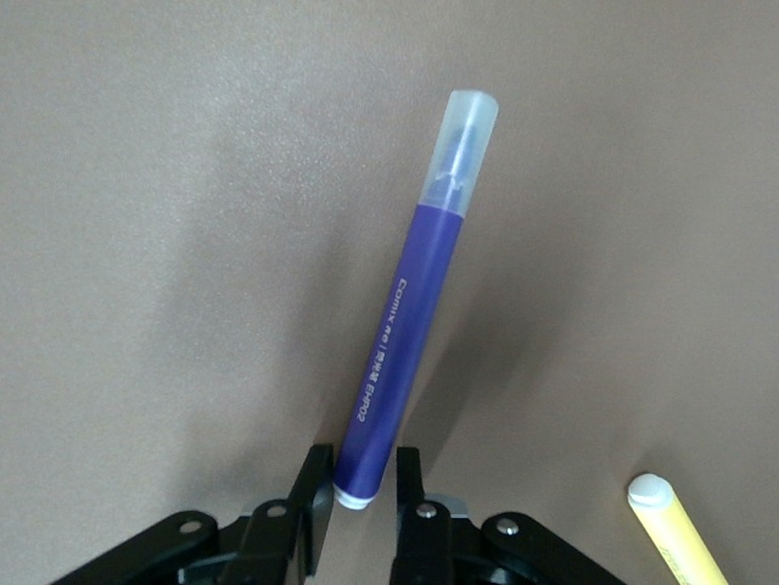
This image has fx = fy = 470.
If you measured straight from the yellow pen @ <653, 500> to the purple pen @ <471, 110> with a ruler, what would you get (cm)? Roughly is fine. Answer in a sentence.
In the real scene, the yellow pen @ <653, 500> and the purple pen @ <471, 110> are separated by 15 centimeters, point to point.
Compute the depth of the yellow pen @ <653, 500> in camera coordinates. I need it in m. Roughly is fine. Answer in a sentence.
The camera is separated from the yellow pen @ <653, 500> by 0.16 meters.
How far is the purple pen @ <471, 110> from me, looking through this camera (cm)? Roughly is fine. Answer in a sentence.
The purple pen @ <471, 110> sits 14 centimeters from the camera.
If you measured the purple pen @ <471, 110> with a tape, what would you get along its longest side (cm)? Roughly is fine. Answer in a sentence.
In real life, the purple pen @ <471, 110> is about 13 centimeters long.
